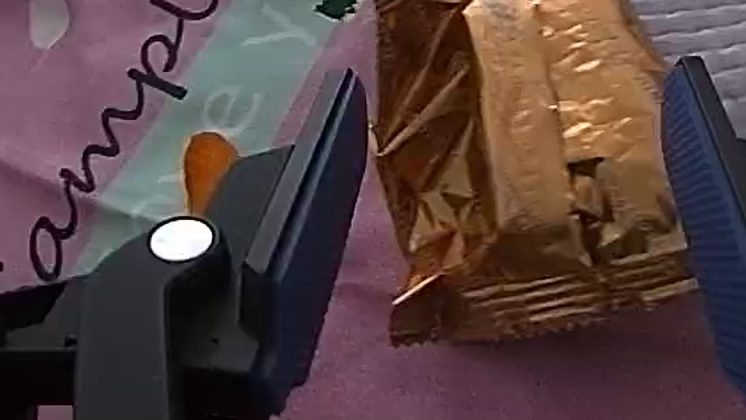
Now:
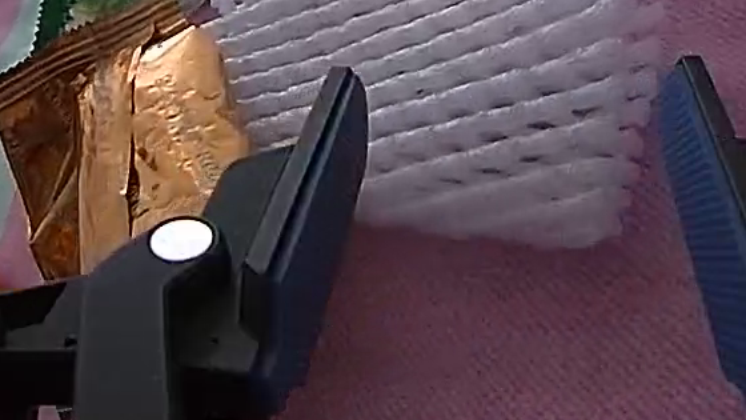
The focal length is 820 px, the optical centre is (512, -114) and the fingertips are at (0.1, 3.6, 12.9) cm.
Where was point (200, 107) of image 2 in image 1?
[624, 36]
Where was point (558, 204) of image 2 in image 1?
out of view
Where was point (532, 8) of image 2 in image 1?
out of view
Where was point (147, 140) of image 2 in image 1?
[563, 61]
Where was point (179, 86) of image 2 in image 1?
[593, 14]
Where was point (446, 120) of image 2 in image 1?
out of view
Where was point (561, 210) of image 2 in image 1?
out of view
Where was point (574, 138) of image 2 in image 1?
out of view
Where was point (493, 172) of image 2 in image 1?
out of view
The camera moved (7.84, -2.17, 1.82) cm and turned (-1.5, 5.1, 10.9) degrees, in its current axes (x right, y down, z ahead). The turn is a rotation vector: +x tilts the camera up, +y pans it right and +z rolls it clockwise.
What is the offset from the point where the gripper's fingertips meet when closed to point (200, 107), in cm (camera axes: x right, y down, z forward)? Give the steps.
Same point in image 1: (624, 36)
Lens distortion: large, but it mostly cancels out here
Corrected for the turn = (624, 36) rotated by (1.5, -5.1, -10.9) degrees = (574, -4)
Shift in x = 574 - 200 = 374 px
Pixels from centre = 574 - 512 = 62 px
Depth = (focal length * move right - pixels from centre * move ahead) / shift = (820 * 7.84 - 62 * 1.82) / 374 = (6428.8 - 112.84) / 374 = 6315.96 / 374 = 16.9 cm
Right of the camera ~ -7.0 cm
Down from the camera ~ 4.9 cm
Offset = (right, down, depth) - fingertips = (-7.0, 4.9, 16.9) - (0.1, 3.6, 12.9) = (-7.1, 1.3, 4.0) cm
Would closing now pinch that exact spot? no
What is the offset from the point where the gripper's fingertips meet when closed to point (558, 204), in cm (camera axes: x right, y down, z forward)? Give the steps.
Same point in image 1: out of view, so can't triangulate
Depth ~ 13.2 cm
Right of the camera ~ 0.8 cm
Down from the camera ~ 5.4 cm
Offset = (right, down, depth) - fingertips = (0.8, 5.4, 13.2) - (0.1, 3.6, 12.9) = (0.7, 1.8, 0.3) cm
Would closing now pinch that exact spot? maybe
